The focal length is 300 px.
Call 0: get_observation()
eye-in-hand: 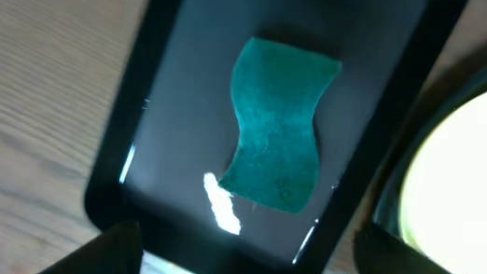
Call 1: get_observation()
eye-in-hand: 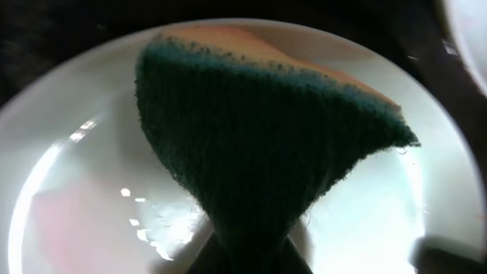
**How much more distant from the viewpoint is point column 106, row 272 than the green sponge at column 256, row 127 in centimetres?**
4.5 centimetres

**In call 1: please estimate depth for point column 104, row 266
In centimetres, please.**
11.3 centimetres

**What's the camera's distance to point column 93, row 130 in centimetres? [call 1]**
9.6 centimetres

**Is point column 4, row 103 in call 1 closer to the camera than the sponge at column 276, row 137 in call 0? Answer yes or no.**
yes

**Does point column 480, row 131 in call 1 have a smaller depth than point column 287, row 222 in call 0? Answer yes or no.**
yes

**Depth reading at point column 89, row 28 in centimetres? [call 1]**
9.6 centimetres

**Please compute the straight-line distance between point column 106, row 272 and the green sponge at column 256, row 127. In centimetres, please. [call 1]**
8.7 centimetres

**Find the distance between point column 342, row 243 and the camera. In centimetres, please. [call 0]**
25.9 centimetres

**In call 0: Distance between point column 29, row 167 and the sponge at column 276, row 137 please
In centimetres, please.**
23.2 centimetres

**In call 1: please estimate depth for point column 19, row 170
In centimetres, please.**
9.6 centimetres

